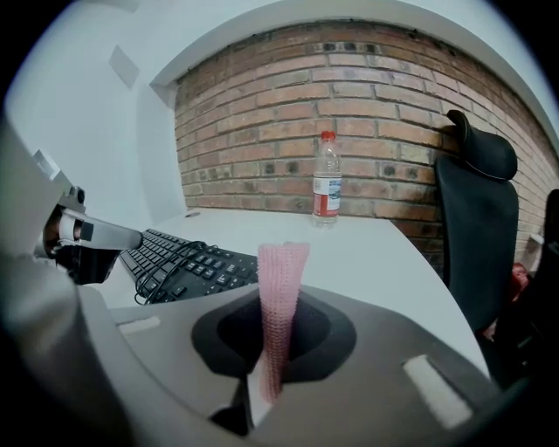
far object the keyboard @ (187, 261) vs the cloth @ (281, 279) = the keyboard
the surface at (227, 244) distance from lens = 10.7 inches
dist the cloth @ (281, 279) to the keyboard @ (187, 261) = 7.0 inches
